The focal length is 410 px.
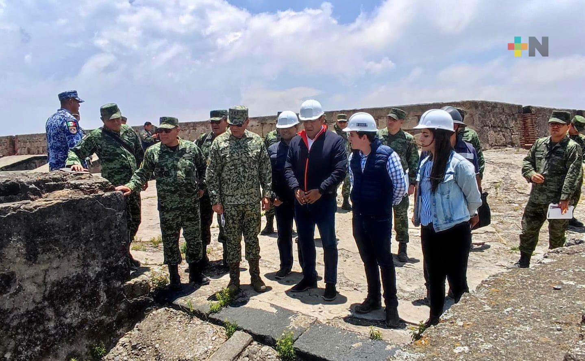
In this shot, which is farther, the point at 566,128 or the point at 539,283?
the point at 566,128

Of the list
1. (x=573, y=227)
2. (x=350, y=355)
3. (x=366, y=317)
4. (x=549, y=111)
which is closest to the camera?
(x=350, y=355)

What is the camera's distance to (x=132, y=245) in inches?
226

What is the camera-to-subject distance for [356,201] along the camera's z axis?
3.46 m

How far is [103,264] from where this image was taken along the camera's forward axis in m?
3.46

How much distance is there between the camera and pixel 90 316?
338 cm

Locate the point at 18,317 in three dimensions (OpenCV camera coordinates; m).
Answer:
(-2.02, 1.01, 2.98)

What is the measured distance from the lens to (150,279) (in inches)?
158

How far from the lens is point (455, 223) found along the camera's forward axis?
2900 millimetres

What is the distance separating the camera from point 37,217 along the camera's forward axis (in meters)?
3.04

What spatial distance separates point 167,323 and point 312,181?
186 centimetres

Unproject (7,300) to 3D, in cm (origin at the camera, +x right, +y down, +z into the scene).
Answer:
(-206, 87, 293)

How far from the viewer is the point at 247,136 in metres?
4.06

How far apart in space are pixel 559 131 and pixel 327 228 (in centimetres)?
282

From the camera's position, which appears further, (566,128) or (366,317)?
(566,128)

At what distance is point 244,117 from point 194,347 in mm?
2116

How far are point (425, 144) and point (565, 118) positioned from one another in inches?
95.6

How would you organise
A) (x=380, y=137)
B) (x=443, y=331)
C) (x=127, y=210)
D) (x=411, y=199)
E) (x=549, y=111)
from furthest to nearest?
(x=549, y=111)
(x=411, y=199)
(x=380, y=137)
(x=127, y=210)
(x=443, y=331)

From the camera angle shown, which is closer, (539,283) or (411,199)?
(539,283)

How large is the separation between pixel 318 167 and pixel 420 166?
0.96 m

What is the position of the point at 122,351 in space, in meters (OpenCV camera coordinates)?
(-1.46, 1.47, 3.48)

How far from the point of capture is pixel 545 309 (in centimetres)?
242

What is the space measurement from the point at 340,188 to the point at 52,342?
7.36m
